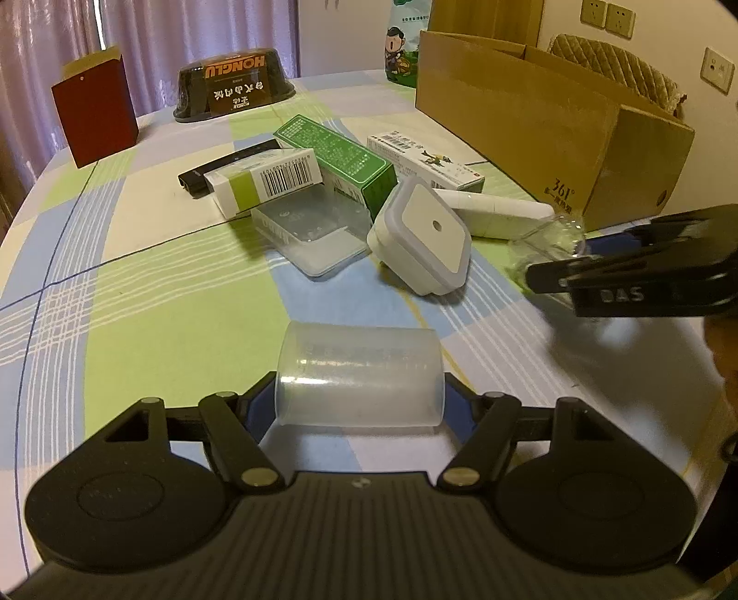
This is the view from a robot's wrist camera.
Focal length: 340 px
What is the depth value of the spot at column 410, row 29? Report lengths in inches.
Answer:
Roughly 18.5 in from the viewpoint.
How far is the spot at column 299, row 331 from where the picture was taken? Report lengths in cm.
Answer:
About 15.0 cm from the camera.
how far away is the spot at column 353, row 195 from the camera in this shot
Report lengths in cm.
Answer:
Looks like 22.5 cm.
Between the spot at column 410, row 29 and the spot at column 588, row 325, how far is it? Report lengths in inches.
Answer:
Around 22.1 in.
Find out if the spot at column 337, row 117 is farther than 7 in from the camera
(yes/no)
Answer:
yes
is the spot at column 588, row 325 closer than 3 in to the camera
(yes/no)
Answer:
no
